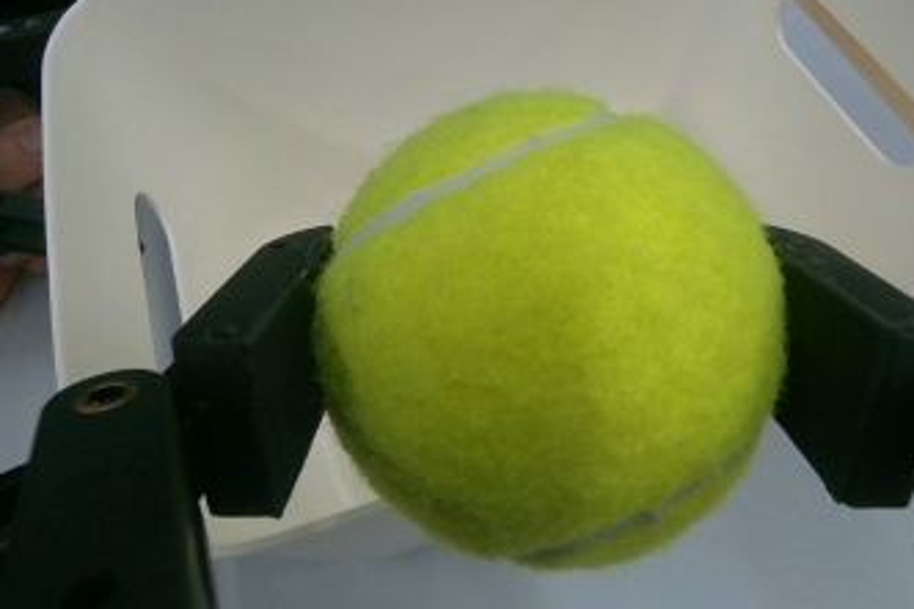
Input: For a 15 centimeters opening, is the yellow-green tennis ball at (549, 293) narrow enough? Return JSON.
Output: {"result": true}
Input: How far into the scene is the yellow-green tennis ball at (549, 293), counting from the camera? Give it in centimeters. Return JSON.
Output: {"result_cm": 6.9}
